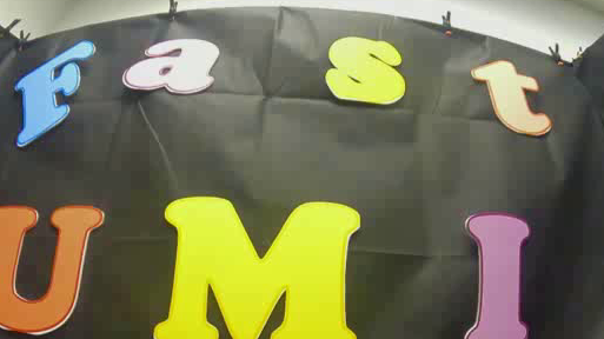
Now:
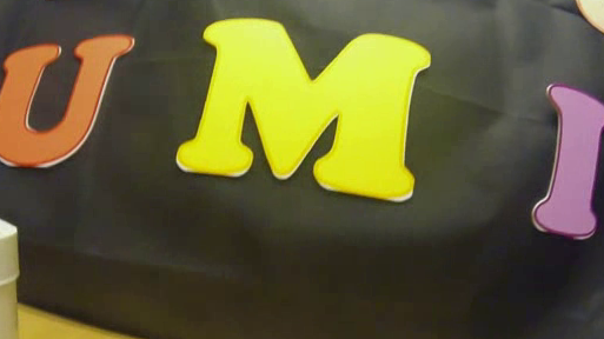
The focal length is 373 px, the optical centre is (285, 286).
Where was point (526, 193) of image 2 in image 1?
[457, 323]
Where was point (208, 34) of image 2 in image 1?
[168, 214]
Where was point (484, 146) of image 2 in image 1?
[414, 292]
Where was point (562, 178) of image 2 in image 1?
[488, 303]
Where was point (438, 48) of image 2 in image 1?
[366, 203]
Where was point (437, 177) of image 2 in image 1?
[375, 329]
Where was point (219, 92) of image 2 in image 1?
[183, 274]
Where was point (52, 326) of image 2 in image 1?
out of view
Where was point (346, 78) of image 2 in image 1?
[290, 253]
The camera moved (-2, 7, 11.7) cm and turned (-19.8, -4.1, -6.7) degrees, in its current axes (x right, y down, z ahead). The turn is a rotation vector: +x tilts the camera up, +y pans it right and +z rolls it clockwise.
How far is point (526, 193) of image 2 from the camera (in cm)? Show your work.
In image 1: (457, 323)
Lens distortion: too large to triangulate
Estimated depth ≈ 49.7 cm
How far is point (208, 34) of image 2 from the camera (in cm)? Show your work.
In image 1: (168, 214)
Lens distortion: too large to triangulate
Estimated depth ≈ 48.6 cm
